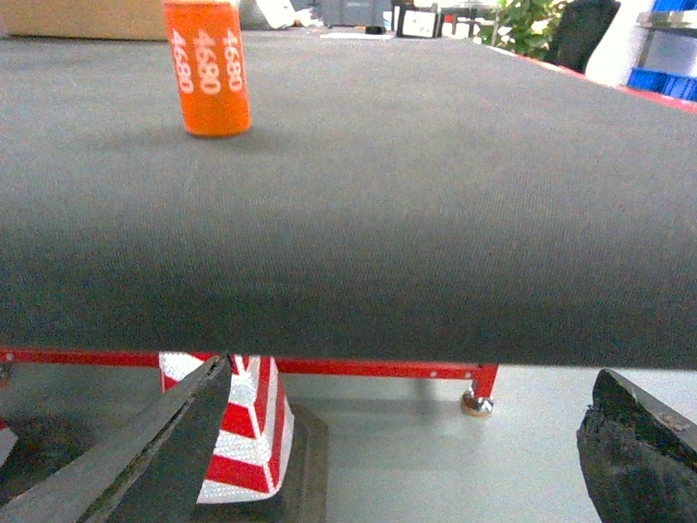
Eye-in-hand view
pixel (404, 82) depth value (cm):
55.6
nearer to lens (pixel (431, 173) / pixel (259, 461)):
pixel (431, 173)
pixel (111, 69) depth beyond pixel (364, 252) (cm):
41.8
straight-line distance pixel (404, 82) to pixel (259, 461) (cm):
64.9
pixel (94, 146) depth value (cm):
29.5
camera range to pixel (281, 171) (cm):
26.4
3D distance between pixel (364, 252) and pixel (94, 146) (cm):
21.4
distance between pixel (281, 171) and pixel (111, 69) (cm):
53.1
